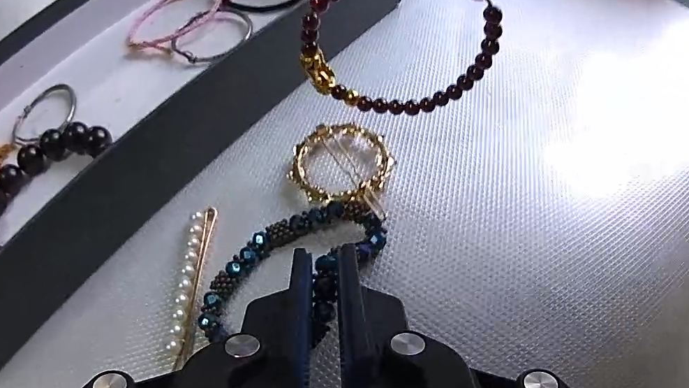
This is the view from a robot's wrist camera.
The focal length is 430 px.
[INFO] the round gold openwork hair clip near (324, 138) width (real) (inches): 1.5
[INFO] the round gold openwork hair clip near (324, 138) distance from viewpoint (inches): 6.9
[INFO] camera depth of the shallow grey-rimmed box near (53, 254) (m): 0.124
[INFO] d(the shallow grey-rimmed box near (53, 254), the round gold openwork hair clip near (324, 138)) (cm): 11.5
